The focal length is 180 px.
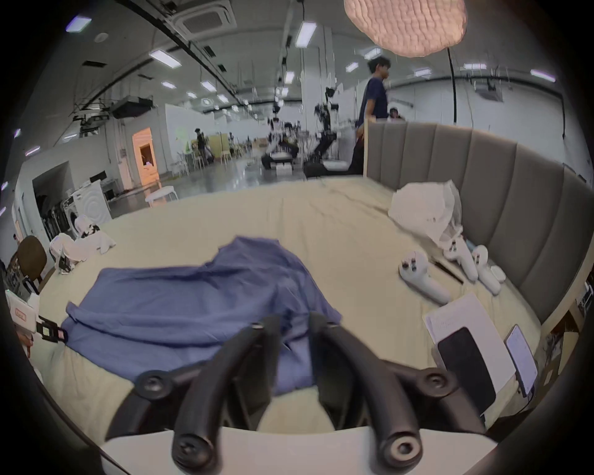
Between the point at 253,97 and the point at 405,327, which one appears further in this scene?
the point at 253,97

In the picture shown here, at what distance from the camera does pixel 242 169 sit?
13.811ft

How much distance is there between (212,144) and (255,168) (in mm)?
3205

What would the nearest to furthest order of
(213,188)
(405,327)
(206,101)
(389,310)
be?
(405,327)
(389,310)
(213,188)
(206,101)

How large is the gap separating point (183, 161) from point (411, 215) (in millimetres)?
6959

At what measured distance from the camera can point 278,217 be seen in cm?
56.7

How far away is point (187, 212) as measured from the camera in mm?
669

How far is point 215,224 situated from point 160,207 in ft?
1.929

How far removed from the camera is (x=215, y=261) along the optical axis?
33.9cm

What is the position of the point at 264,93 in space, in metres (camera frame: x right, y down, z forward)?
(-1.274, -5.599, 5.251)

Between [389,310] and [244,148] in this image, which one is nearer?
[389,310]

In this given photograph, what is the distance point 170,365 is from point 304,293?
0.868 ft

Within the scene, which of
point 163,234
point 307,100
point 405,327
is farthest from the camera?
point 307,100

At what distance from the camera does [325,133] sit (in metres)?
2.229

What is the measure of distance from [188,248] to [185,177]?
5.434 meters

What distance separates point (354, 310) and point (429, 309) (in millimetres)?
145

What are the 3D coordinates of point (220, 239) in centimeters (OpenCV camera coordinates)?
(-22.0, 0.3, 47.0)

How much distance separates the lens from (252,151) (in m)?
5.948

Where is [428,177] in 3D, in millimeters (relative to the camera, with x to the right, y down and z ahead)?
(490, -226, 514)

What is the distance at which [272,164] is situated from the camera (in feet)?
12.086

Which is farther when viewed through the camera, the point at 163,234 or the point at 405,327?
the point at 163,234

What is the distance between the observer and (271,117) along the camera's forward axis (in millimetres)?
3279

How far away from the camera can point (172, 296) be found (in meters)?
0.292
